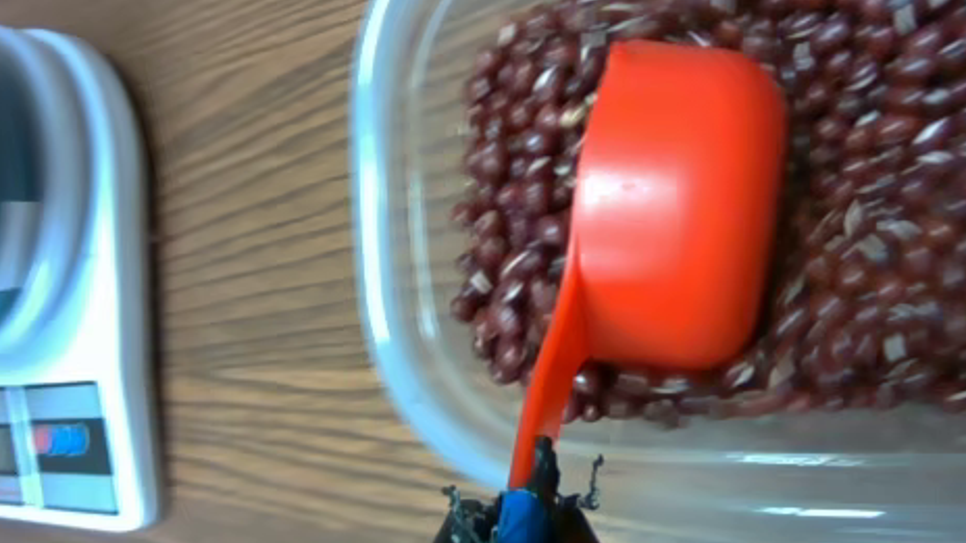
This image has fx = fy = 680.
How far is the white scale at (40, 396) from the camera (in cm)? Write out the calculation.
Real size ≈ 20.9 cm
Edge pixels: (25, 32), (49, 522)
Size in the image = √((49 − 25)² + (522 − 32)²) = 491 px
Distance from the camera = focal length × real size / size in the image = 680 × 20.9 / 491 = 28.9 cm
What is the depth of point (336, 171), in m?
0.237
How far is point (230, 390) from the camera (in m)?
0.260
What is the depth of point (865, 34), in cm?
12.2
